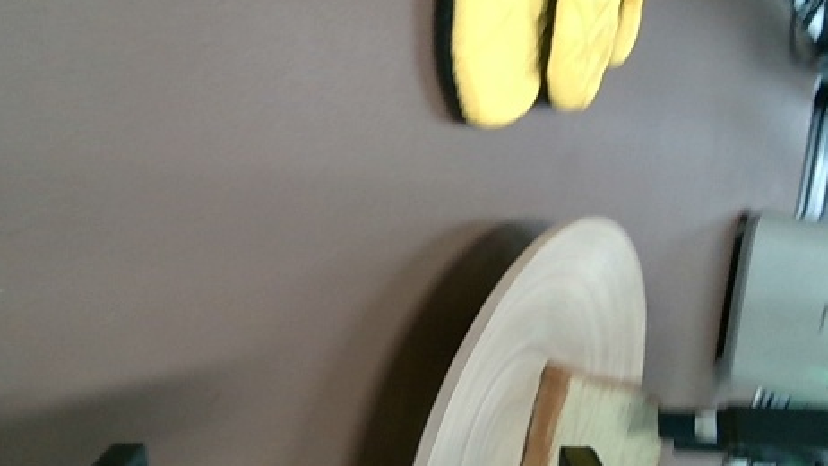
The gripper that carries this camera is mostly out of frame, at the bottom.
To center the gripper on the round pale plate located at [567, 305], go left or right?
Right.
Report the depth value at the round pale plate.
42.6 cm.
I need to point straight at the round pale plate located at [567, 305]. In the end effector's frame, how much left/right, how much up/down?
11.3 cm to the right / 2.8 cm down.
